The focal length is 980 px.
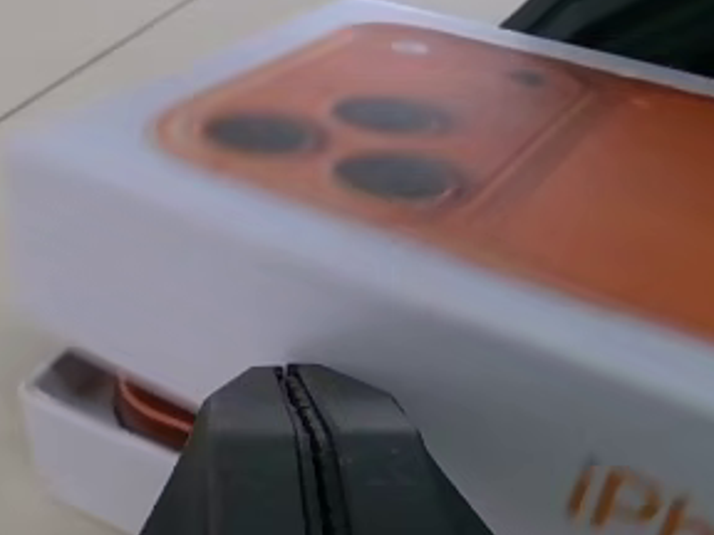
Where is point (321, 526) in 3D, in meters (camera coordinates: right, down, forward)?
(-0.003, 0.019, 0.070)

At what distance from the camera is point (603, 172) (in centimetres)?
12.9

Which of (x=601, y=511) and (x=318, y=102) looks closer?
(x=601, y=511)

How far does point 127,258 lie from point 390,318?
3.4 cm

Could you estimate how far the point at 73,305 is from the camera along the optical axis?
0.121 m

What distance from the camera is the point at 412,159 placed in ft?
0.411

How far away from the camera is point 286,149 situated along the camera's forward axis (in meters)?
0.124

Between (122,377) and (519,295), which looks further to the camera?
(122,377)

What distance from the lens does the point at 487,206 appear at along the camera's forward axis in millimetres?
116

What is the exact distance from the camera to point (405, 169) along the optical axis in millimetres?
123

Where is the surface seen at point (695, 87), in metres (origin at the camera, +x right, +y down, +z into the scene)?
(0.049, -0.026, 0.156)

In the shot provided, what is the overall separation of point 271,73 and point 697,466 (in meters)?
0.084

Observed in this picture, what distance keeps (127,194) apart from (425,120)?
1.80 inches

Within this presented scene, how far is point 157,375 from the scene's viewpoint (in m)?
0.118

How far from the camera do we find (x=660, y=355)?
0.305 ft

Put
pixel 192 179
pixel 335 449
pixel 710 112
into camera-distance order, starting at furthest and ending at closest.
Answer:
pixel 710 112 → pixel 192 179 → pixel 335 449

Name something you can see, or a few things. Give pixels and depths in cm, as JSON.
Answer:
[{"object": "white box", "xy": [147, 447], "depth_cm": 12.3}]

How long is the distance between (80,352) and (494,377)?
5.7cm
